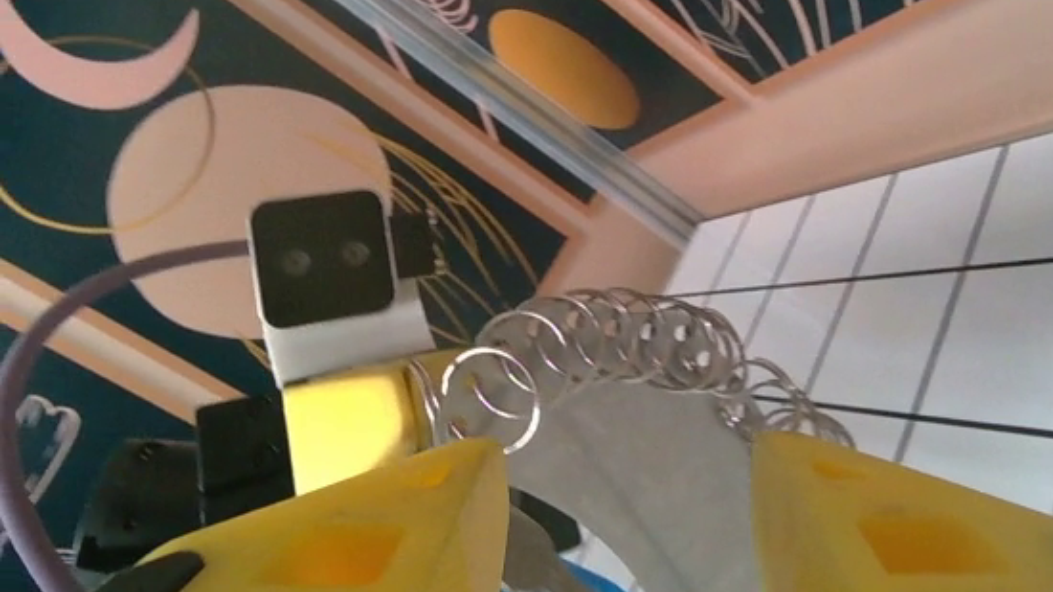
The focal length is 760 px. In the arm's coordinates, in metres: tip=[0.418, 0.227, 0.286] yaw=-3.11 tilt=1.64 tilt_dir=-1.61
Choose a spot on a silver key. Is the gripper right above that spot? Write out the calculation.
Silver key: at (533, 569)
Where the gripper would land: below the image
Offset right in the image ≈ -0.066 m
Offset up in the image ≈ 0.049 m
Image right, in the arm's axes = (cos(yaw), sin(yaw)) = (cos(-3.11), sin(-3.11)) = (-1.000, -0.032)
Image up, in the arm's axes = (-sin(yaw), cos(yaw)) = (0.032, -1.000)
Move = offset right * image right + offset up * image up = -0.066 * (-1.000, -0.032) + 0.049 * (0.032, -1.000) = (0.068, -0.047) m
Target = tip + move = (0.418, 0.227) + (0.068, -0.047) = (0.486, 0.180) m
Length of the move = sqrt(0.068^2 + (-0.047)^2) = 0.083 m
Lined up (within 0.02 m)? 0.083 >= 0.02, so no
